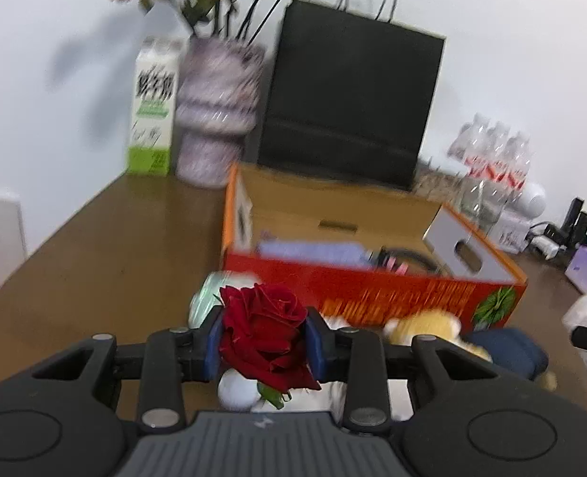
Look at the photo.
Camera-to-spot at (470, 314) range? Use centimeters. Digits only.
33.7
I need to know which is nearer the camera, the spot at (371, 473) or the spot at (231, 231).
spot at (371, 473)
Checking: how far is the spot at (75, 39) from my camera right now? Use centimeters. Digits only.
53.2
between the spot at (417, 9) and the spot at (61, 384) which is further from camera
spot at (417, 9)
Between the spot at (417, 9) and the spot at (61, 384), what's the distance? Use centimeters. Digits only.
72.9
Please report the distance between the lens and the spot at (127, 310). Use centimeters. Digits only.
28.3
